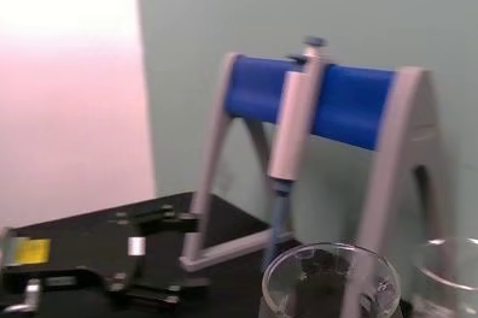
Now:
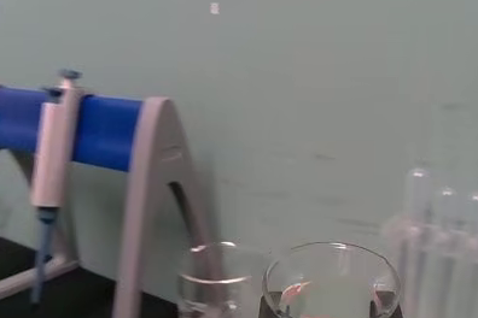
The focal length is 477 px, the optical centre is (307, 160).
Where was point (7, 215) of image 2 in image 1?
[230, 180]
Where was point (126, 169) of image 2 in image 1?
[370, 146]
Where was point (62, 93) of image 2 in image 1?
[307, 61]
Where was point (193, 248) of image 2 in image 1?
[431, 240]
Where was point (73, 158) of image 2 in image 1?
[312, 131]
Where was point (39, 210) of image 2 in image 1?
[271, 181]
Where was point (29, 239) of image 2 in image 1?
[251, 206]
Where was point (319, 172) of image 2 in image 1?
out of view
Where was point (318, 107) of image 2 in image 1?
out of view
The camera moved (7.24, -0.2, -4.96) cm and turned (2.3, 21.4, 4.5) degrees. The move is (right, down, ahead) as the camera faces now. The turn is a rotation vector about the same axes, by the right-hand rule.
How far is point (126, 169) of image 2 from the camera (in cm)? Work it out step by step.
In image 1: (370, 146)
Lens distortion: small
Corrected for the turn = (370, 146) rotated by (-2.3, -21.4, -4.5) degrees = (189, 167)
Parallax in x = 189 − 126 = 63 px
Pixels from centre = 189 − 307 = -118 px
Depth = (focal length × move right − pixels from centre × move ahead) / parallax = (477 × 7.24 − (-118) × (-4.96)) / 63 = (3453.48 − 585.28) / 63 = 2868.2 / 63 = 45.5 cm
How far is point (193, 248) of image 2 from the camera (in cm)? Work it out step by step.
In image 1: (431, 240)
Lens distortion: small
Corrected for the turn = (431, 240) rotated by (-2.3, -21.4, -4.5) degrees = (257, 255)
Parallax in x = 257 − 193 = 64 px
Pixels from centre = 257 − 307 = -50 px
Depth = (focal length × move right − pixels from centre × move ahead) / parallax = (477 × 7.24 − (-50) × (-4.96)) / 64 = (3453.48 − 248) / 64 = 3205.48 / 64 = 50.1 cm
